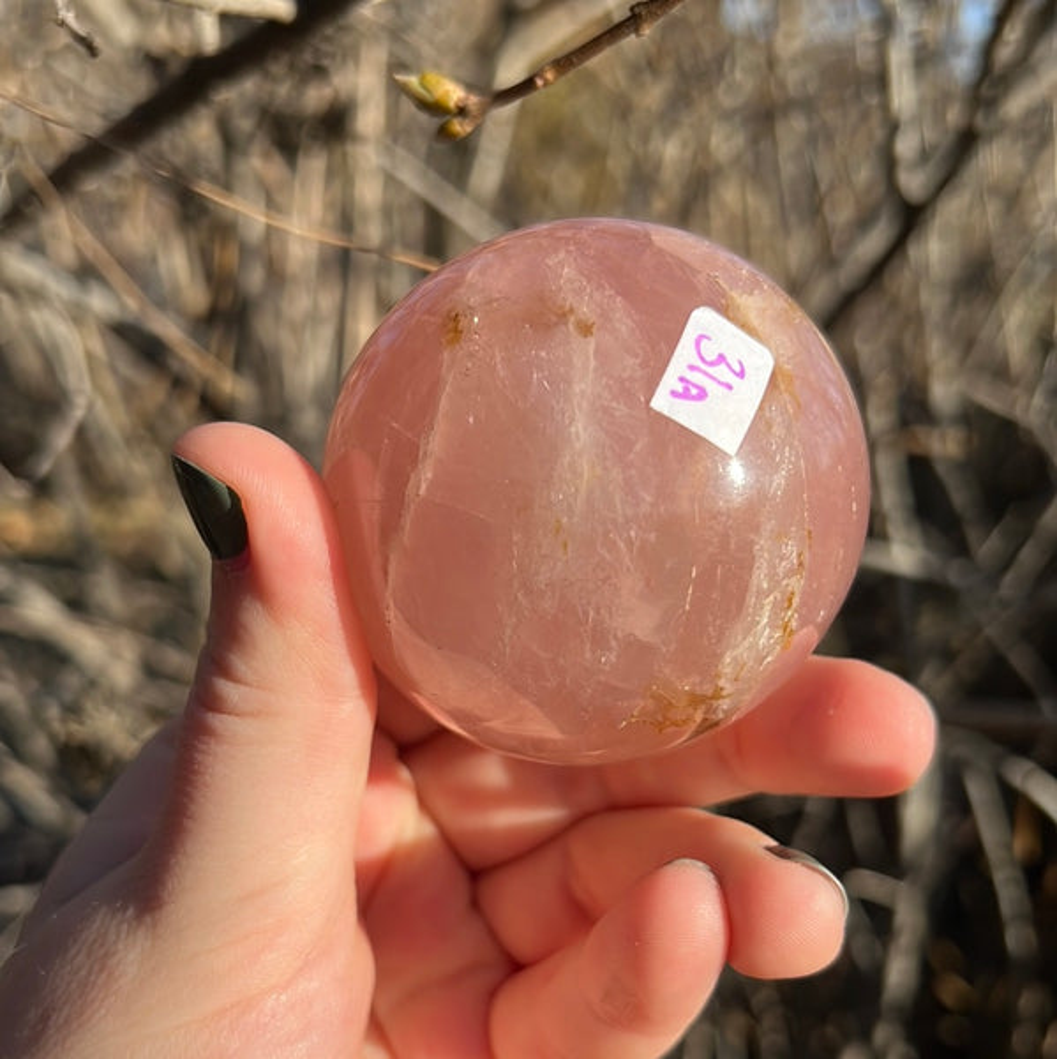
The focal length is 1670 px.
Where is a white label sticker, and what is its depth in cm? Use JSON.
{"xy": [715, 380], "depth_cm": 20.0}
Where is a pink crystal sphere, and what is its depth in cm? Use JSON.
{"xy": [593, 489], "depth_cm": 19.6}
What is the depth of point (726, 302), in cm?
20.7
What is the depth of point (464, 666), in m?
0.203
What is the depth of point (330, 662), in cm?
21.0
